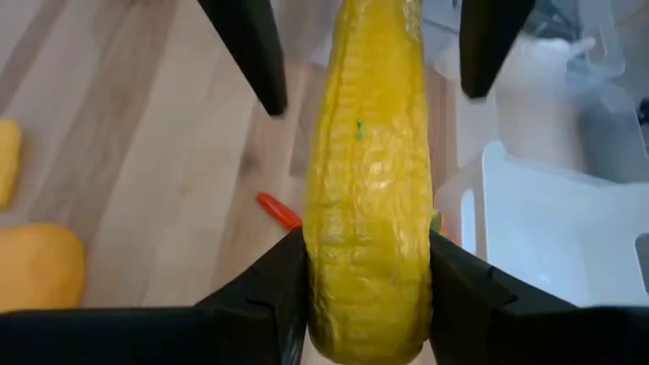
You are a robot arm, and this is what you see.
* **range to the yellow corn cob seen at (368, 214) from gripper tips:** 30 mm
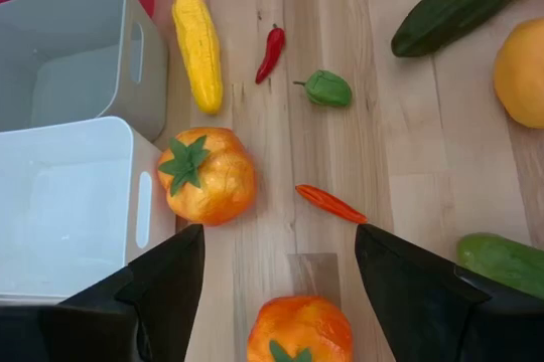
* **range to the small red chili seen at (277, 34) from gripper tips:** 249 mm
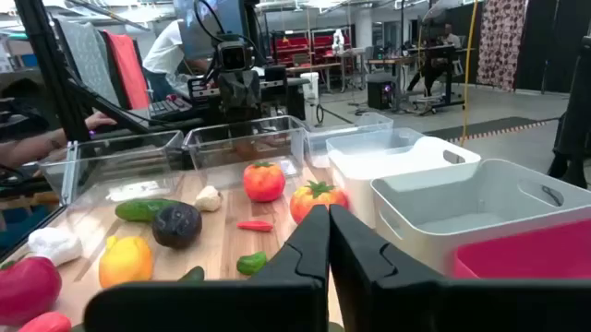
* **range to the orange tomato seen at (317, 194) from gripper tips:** 287 mm
